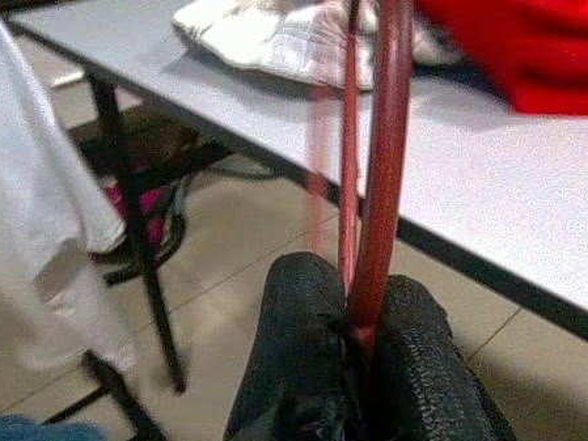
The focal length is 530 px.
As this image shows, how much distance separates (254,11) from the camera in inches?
17.79

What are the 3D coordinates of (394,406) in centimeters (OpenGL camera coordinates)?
(1.2, -2.2, -6.1)

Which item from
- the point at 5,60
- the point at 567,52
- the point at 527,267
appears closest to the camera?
the point at 527,267

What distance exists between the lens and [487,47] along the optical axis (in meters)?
0.348

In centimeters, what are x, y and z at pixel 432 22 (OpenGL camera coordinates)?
(9.9, 14.0, -37.8)

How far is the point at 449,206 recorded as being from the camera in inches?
10.71

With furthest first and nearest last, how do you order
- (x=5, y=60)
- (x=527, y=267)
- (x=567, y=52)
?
(x=5, y=60)
(x=567, y=52)
(x=527, y=267)

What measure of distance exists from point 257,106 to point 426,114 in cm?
11.8

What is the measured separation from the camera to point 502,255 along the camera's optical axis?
240 millimetres

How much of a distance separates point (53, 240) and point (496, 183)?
46.4 centimetres

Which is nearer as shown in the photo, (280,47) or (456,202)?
(456,202)

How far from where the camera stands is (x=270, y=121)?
0.364 meters

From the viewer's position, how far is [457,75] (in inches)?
15.25

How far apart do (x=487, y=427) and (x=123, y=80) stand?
17.66 inches

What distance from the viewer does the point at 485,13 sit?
1.111 ft

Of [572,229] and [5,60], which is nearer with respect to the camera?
[572,229]

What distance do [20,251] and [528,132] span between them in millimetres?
518

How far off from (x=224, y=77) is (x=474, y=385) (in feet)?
1.289

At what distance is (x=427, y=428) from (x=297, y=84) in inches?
14.48

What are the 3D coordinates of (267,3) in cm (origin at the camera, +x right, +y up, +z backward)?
(-2.2, 18.4, -45.7)

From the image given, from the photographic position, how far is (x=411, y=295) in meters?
0.077

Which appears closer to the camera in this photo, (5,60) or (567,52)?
(567,52)

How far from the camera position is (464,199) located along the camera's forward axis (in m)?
0.276
